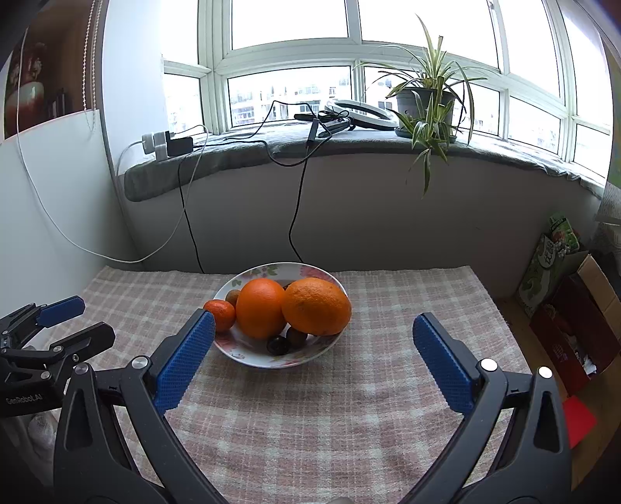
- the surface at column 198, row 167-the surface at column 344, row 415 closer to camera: the surface at column 344, row 415
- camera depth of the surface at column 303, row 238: 19.8 inches
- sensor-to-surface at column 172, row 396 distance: 2.4 inches
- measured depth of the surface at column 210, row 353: 10.3 inches
